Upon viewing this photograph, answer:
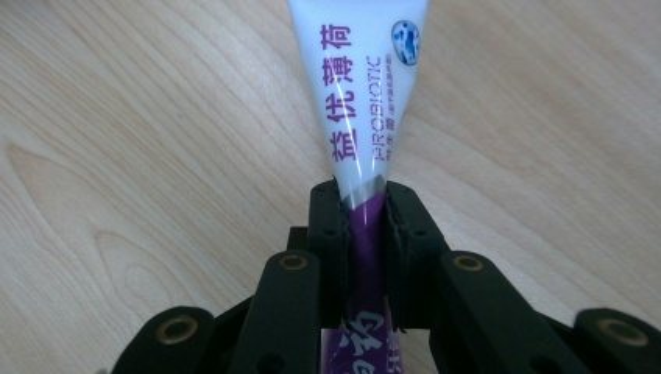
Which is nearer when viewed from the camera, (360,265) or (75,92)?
(360,265)

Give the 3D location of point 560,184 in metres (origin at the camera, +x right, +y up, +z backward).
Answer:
(0.091, 0.001, -0.133)

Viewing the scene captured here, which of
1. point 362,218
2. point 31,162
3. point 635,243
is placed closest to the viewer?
point 362,218

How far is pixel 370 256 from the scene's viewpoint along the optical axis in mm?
89

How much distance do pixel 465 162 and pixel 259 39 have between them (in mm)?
103

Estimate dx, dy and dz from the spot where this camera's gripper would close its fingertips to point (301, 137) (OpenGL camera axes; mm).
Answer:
(-21, 27, -32)

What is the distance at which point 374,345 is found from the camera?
0.088 m

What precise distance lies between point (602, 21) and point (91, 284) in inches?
9.50

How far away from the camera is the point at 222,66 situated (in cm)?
14.9

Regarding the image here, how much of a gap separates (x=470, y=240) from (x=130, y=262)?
14.2cm

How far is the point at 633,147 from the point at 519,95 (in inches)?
1.88

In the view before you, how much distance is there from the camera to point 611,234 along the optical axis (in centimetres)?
13.0

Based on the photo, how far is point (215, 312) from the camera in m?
0.140

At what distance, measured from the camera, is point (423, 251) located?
0.242 ft

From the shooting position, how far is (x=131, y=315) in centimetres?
14.2

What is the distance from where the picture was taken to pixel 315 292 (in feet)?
0.204

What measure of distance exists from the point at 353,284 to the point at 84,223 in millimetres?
128

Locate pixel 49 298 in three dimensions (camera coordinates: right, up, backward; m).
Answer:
(-0.121, -0.048, -0.145)

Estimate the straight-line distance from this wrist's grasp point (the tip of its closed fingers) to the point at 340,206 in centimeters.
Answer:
2.4

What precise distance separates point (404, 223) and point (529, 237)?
3.19 inches

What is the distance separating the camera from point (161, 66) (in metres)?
0.151

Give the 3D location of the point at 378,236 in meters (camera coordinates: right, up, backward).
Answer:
(0.013, -0.013, -0.090)

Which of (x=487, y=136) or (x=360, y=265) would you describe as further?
(x=487, y=136)

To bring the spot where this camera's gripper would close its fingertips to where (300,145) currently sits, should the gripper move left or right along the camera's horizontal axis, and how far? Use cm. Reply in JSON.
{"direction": "left", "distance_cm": 2.1}

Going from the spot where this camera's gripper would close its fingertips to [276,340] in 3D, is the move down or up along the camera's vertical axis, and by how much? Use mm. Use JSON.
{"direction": "down", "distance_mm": 16}

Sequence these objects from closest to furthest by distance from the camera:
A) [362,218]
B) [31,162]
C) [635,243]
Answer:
[362,218] < [635,243] < [31,162]

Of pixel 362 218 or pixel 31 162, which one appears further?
pixel 31 162
